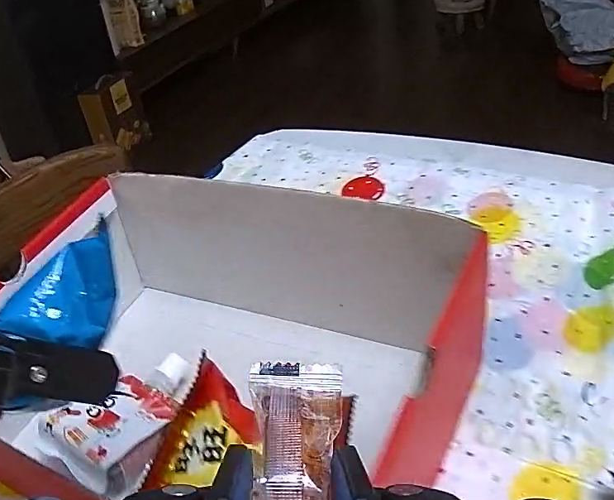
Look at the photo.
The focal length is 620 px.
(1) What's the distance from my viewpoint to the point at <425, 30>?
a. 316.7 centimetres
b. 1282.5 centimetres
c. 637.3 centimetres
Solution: a. 316.7 centimetres
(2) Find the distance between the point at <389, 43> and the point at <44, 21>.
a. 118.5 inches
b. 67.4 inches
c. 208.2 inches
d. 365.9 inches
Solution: b. 67.4 inches
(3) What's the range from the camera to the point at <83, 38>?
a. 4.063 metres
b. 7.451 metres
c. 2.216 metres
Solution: c. 2.216 metres
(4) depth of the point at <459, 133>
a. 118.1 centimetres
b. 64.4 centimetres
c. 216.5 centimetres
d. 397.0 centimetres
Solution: c. 216.5 centimetres
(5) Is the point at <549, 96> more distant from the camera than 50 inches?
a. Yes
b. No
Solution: a. Yes
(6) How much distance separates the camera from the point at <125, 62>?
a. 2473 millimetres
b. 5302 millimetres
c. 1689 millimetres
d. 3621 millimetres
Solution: a. 2473 millimetres
